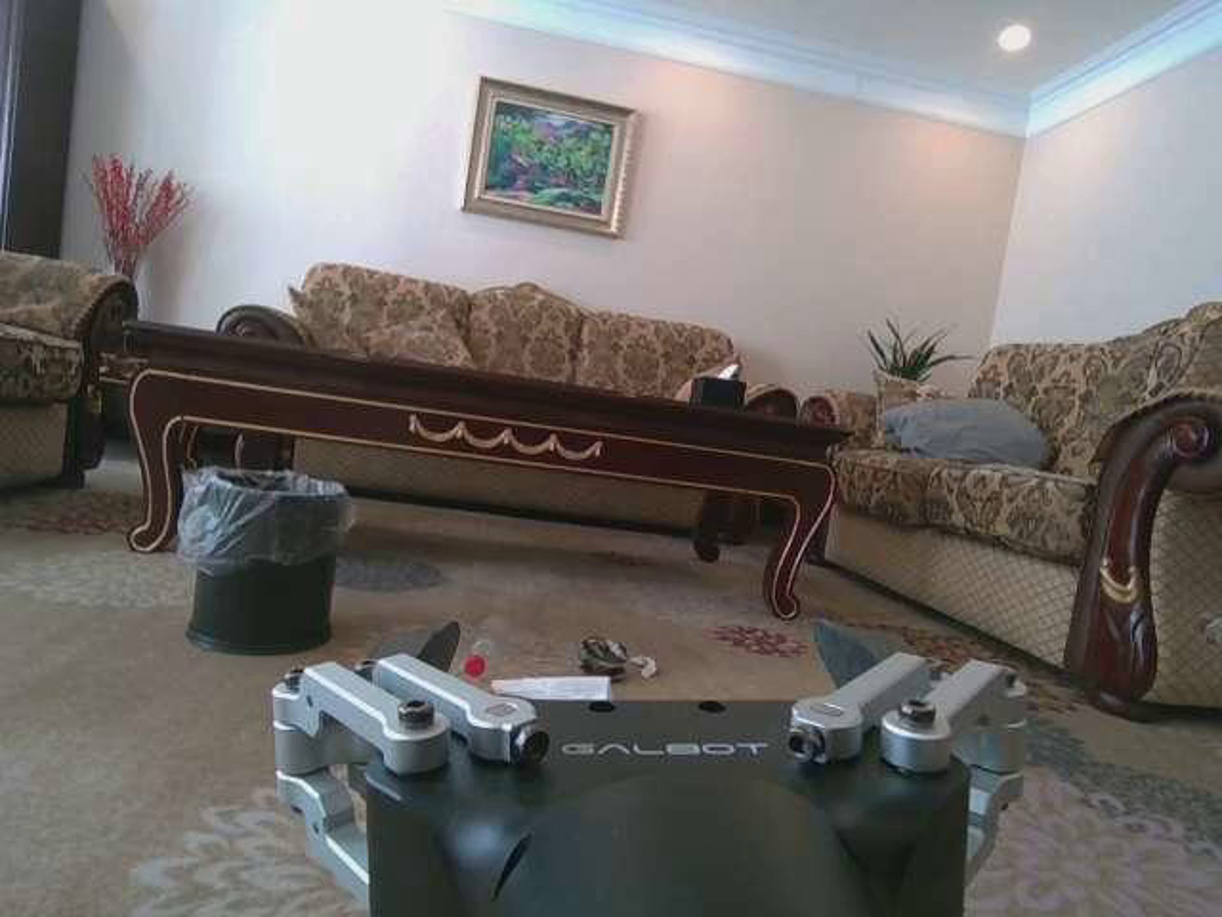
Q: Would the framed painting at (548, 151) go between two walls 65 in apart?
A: yes
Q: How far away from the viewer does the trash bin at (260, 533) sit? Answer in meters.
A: Somewhere near 1.146 m.
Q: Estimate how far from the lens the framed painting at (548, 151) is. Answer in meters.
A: About 3.738 m.
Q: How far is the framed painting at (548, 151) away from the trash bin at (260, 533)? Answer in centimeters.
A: The distance is about 309.2 cm.
